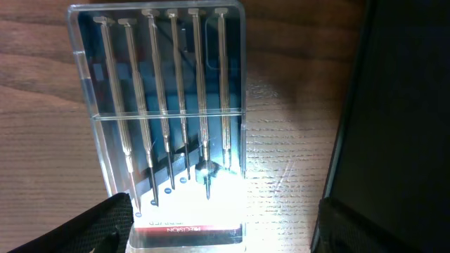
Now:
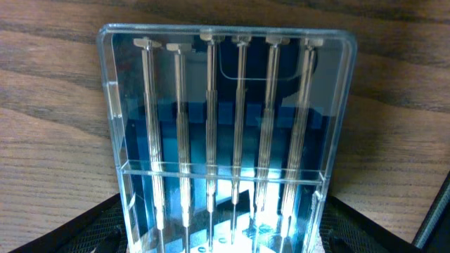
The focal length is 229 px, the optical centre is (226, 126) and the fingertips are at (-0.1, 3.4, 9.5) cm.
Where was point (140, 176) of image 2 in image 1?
[110, 126]
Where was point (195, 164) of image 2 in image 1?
[152, 111]
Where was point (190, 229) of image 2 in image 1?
[154, 169]
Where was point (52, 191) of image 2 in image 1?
[39, 154]
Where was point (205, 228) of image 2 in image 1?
[165, 166]
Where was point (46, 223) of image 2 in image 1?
[36, 184]
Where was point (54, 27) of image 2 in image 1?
[31, 15]
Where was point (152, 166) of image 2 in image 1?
[116, 113]
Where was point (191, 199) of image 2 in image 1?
[152, 143]
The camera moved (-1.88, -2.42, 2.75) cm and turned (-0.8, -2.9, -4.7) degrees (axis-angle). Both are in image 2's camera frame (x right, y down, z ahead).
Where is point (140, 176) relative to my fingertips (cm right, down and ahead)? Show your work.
Match in image 1: (110, 126)
Lens distortion: small
Without the rotation = (110, 126) rotated by (0.8, 2.9, 4.7) degrees = (125, 114)
Shift in y = 114 - 176 = -62 px
Pixels from centre = 114 - 126 = -12 px
Depth = (focal length · move down - pixels from centre · move ahead) / shift = (229 · (-2.42) - (-12) · 2.75) / (-62) = (-554.18 - (-33)) / (-62) = -521.18 / (-62) = 8.4 cm
Right of the camera = (x - centre x) · depth / focal length = (140 - 226) · 8.4 / 229 = -3.2 cm
Down from the camera = (y - centre y) · depth / focal length = (176 - 126) · 8.4 / 229 = 1.8 cm
From the fingertips = (right, down, depth) - fingertips = (-3.2, 1.8, 8.4) - (-0.1, 3.4, 9.5) = (-3.1, -1.6, -1.1) cm
Between the fingers? no
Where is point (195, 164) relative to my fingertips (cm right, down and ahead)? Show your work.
Match in image 1: (152, 111)
Lens distortion: small
Without the rotation = (152, 111) rotated by (0.8, 2.9, 4.7) degrees = (166, 103)
Shift in y = 103 - 164 = -61 px
Pixels from centre = 103 - 126 = -23 px
Depth = (focal length · move down - pixels from centre · move ahead) / shift = (229 · (-2.42) - (-23) · 2.75) / (-61) = (-554.18 - (-63.25)) / (-61) = -490.93 / (-61) = 8.0 cm
Right of the camera = (x - centre x) · depth / focal length = (195 - 226) · 8.0 / 229 = -1.1 cm
Down from the camera = (y - centre y) · depth / focal length = (164 - 126) · 8.0 / 229 = 1.3 cm
From the fingertips = (right, down, depth) - fingertips = (-1.1, 1.3, 8.0) - (-0.1, 3.4, 9.5) = (-1.0, -2.1, -1.5) cm
Between the fingers? no
